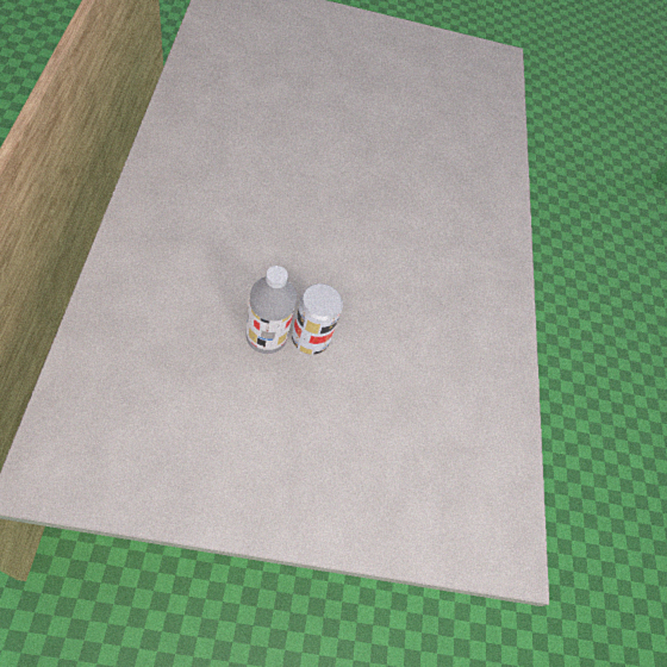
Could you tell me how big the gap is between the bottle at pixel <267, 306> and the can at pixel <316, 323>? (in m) 0.006 m
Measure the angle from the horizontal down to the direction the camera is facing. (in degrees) 59 degrees
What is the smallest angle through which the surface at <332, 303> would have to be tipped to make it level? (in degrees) 1 degree
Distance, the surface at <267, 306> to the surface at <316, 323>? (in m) 0.082 m
